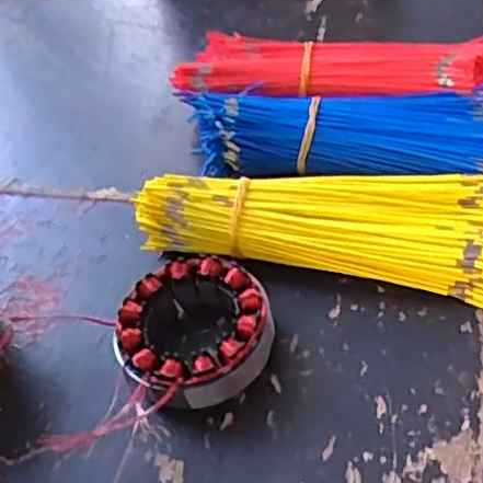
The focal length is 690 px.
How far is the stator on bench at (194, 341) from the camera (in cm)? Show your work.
Edge pixels: (114, 332), (275, 332)
Actual size ≈ 9.5 cm
Apparent size = 275 - 114 = 161 px
Depth = focal length · actual size / apparent size = 690 · 9.5 / 161 = 40.7 cm
